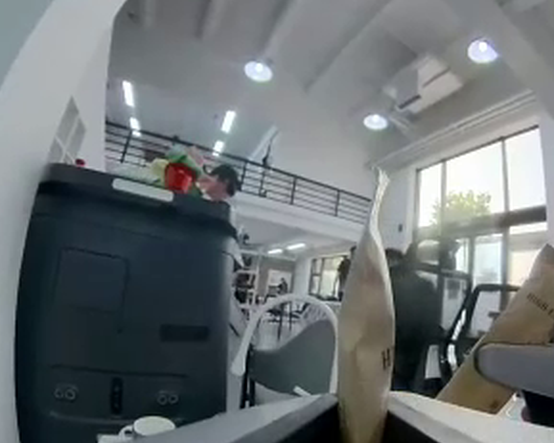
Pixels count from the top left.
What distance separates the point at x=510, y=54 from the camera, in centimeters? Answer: ~129.1 centimeters.
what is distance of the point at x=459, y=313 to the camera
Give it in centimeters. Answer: ~122.7 centimeters.
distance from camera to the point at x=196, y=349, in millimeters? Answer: ~691 millimeters.
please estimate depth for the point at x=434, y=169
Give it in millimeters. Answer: ~6239 millimeters.
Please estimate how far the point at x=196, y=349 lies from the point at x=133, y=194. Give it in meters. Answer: ~0.391 meters.
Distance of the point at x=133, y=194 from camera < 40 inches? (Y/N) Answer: Y.
